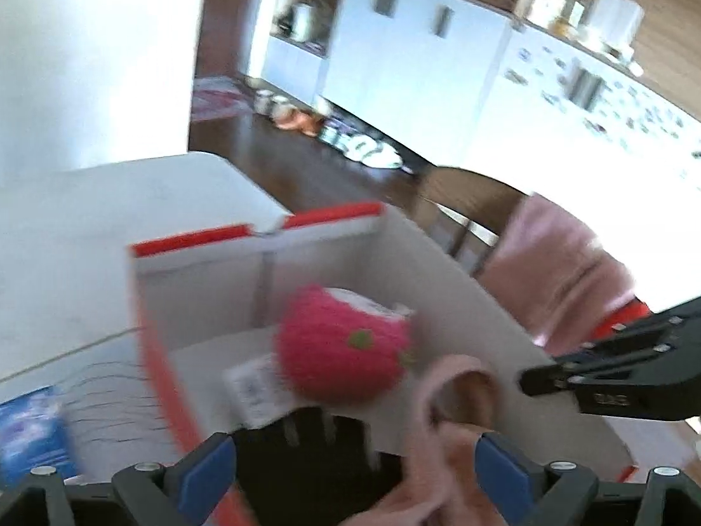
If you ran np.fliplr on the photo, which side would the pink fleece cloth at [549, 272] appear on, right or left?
left
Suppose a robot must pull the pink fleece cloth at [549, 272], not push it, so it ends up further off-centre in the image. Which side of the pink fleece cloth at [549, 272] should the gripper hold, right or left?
right
